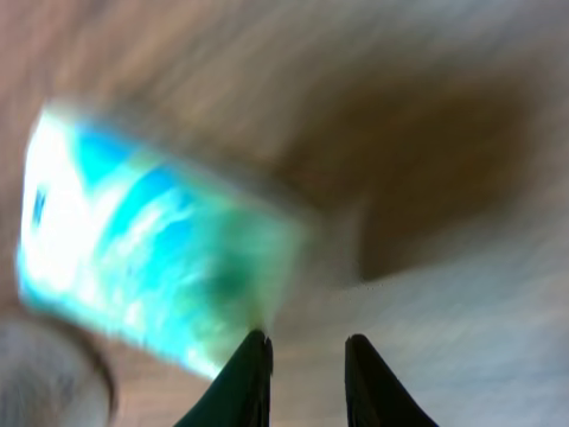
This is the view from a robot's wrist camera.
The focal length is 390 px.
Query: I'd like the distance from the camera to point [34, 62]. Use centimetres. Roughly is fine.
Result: 12 centimetres.
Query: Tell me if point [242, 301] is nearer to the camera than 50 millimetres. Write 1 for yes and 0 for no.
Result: 0
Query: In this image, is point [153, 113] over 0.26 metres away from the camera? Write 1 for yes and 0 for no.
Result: 0
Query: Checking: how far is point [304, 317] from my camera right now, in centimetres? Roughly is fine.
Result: 12 centimetres.
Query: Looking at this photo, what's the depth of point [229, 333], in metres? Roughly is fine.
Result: 0.11 metres.
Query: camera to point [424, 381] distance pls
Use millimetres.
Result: 113 millimetres.
